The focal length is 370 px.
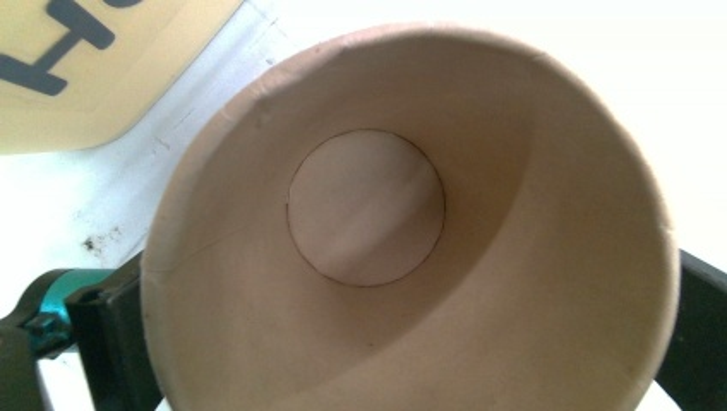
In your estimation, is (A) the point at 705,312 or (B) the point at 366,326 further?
(B) the point at 366,326

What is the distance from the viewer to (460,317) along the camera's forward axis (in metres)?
0.087

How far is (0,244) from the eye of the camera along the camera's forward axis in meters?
0.118

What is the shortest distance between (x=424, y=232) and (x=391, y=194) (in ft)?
0.057

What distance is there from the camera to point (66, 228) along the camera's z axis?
120 millimetres

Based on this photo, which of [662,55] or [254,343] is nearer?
[254,343]

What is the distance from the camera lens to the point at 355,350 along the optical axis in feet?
0.282

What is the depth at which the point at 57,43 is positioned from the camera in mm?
65

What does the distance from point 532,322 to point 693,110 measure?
123 millimetres

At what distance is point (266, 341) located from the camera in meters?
0.071

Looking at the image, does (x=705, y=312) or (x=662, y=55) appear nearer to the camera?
(x=705, y=312)

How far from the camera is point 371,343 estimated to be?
89 millimetres

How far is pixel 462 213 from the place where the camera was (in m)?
0.115

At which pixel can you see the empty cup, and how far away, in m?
(369, 209), 0.128 m

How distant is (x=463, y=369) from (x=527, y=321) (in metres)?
0.017

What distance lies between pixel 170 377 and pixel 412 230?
3.69 inches

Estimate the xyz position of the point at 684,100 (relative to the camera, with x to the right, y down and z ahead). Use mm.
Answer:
(118, -39, 136)

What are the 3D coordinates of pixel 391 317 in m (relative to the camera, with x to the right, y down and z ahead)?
(0.007, 0.030, 0.100)
